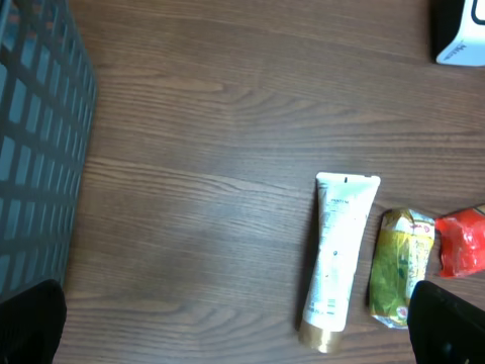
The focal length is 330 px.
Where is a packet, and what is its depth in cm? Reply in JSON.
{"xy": [406, 234], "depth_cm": 38.7}
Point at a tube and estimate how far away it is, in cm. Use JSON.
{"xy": [346, 190], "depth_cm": 39.7}
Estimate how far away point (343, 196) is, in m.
0.394
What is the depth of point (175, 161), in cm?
41.3
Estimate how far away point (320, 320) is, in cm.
36.1
